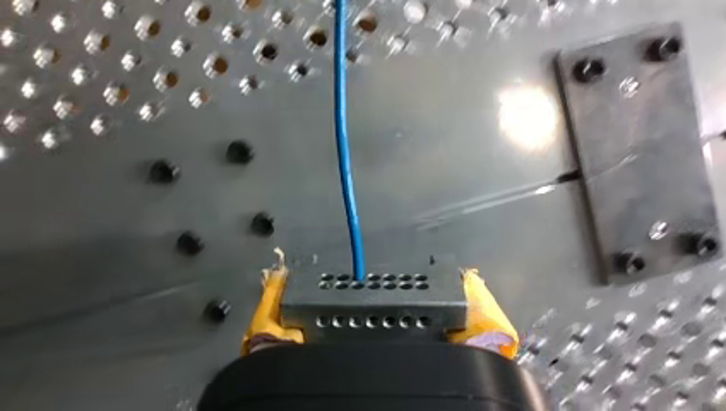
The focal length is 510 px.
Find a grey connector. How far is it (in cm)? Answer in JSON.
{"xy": [372, 303], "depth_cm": 10.8}
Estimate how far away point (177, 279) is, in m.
0.21
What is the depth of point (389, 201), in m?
0.21
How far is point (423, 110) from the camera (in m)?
0.20
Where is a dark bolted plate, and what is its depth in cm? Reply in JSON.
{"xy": [637, 154], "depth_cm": 20.7}
